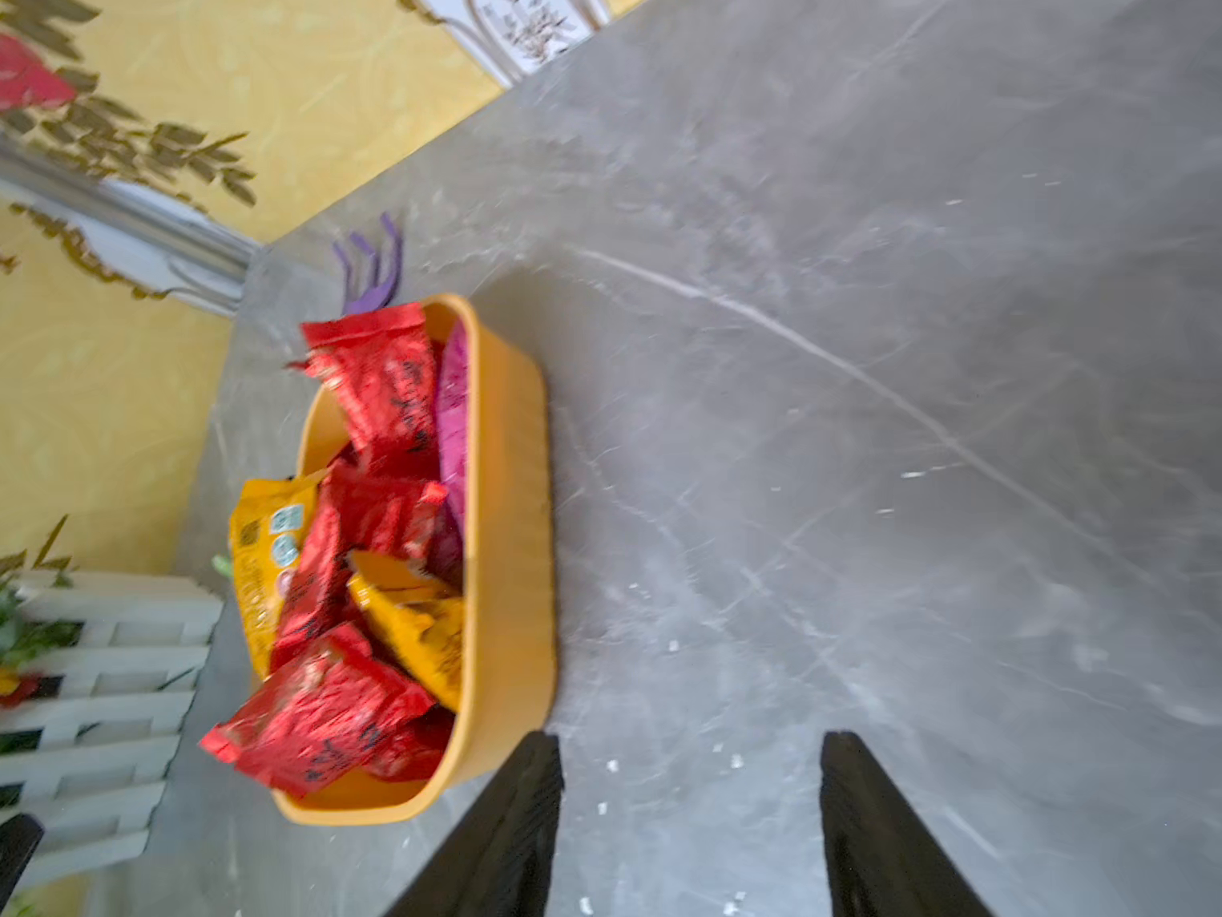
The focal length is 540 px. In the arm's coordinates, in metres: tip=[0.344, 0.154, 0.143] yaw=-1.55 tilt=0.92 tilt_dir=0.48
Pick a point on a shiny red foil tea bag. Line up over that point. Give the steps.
Shiny red foil tea bag: at (377, 514)
Going straight down, the gripper lands at: (861, 703)
Gap right in the picture ≈ -0.204 m
Gap up in the picture ≈ 0.074 m
Picture right, in the arm's axes = (cos(yaw), sin(yaw)) = (cos(-1.55), sin(-1.55)) = (0.021, -1.000)
Picture up, in the arm's axes = (-sin(yaw), cos(yaw)) = (1.000, 0.021)
Move = gap right * picture right + gap up * picture up = -0.204 * (0.021, -1.000) + 0.074 * (1.000, 0.021) = (0.070, 0.206) m
Goal = tip + move = (0.344, 0.154) + (0.070, 0.206) = (0.414, 0.360) m
Distance to move = sqrt(0.070^2 + 0.206^2) = 0.218 m
Lined up before the move (within 0.02 m)? 0.218 >= 0.02, so no
